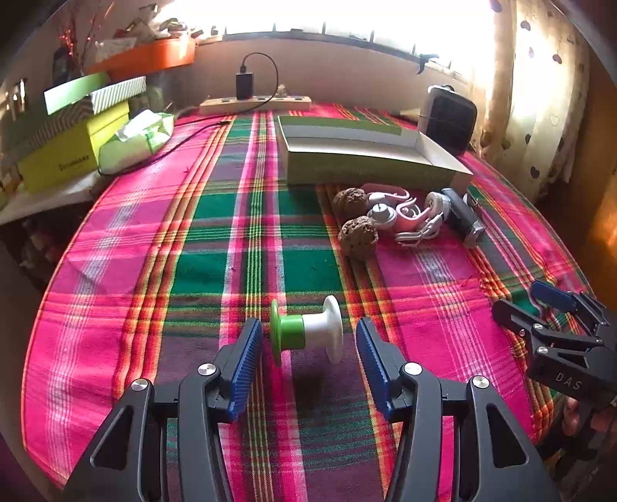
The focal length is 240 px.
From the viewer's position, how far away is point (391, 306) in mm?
144

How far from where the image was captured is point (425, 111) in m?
0.342

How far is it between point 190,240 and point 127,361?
10.1 cm

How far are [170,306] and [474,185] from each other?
16.81 inches

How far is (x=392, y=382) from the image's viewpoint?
0.226 feet

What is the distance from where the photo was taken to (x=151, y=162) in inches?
9.96

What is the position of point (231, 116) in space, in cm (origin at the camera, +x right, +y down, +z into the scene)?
(-15.7, -30.0, 40.6)

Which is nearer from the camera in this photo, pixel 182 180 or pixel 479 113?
pixel 182 180

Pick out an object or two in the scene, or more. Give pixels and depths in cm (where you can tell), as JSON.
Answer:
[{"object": "yellow box", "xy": [69, 155]}, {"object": "plaid bench", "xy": [201, 270], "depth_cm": 14.9}, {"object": "spool", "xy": [307, 329], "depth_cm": 10.2}]

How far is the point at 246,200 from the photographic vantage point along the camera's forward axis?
8.06 inches

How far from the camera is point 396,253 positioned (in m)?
0.176

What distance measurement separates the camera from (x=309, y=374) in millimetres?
112

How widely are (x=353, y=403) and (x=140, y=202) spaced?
0.255m

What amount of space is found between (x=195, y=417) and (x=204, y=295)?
0.308ft

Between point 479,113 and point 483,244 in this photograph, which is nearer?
point 483,244

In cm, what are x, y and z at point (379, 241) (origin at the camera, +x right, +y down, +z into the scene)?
(5.7, -1.7, 18.3)

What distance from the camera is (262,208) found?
0.647 ft
